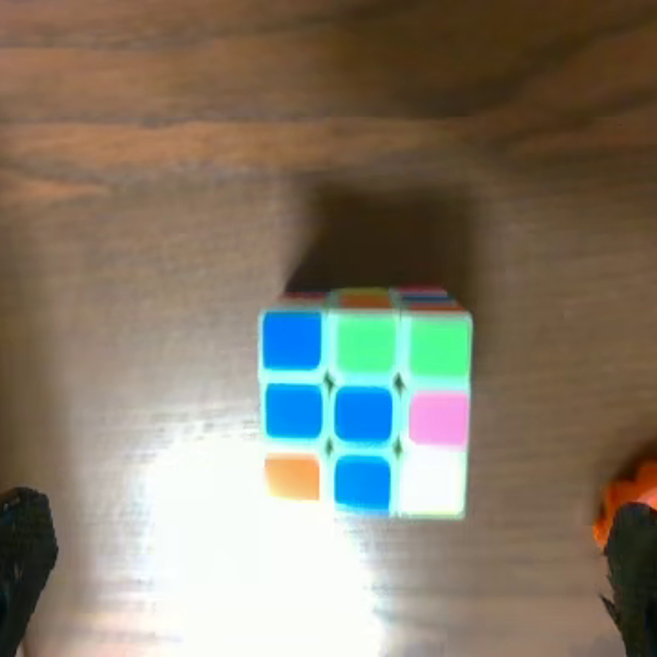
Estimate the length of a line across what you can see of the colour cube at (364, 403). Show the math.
Physical size ≈ 5.4 cm
Endpoints: (261, 403), (468, 403)
Size in pixels = 468 - 261 = 207 px
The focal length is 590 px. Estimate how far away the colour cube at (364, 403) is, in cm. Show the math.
Distance from the camera = focal length * physical size / size in pixels = 590 * 5.4 / 207 = 15.4 cm
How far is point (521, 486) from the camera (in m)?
0.215
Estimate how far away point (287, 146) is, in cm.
20.0
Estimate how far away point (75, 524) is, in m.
0.227
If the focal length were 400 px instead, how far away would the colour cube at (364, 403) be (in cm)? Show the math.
Distance from the camera = focal length * physical size / size in pixels = 400 * 5.4 / 207 = 10.4 cm
